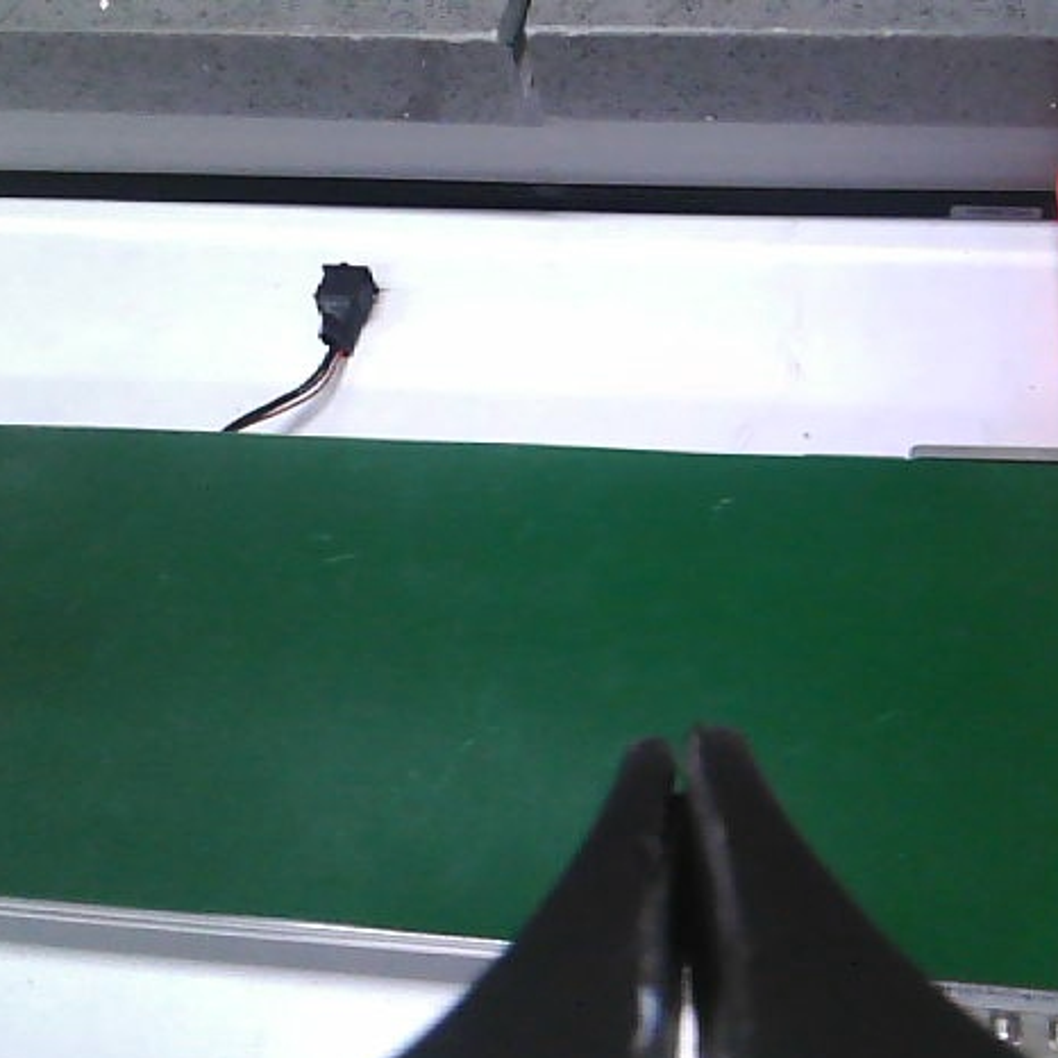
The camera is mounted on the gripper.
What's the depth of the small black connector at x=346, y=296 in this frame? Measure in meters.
0.468 meters, roughly.

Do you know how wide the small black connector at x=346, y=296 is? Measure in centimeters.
2.2 centimeters

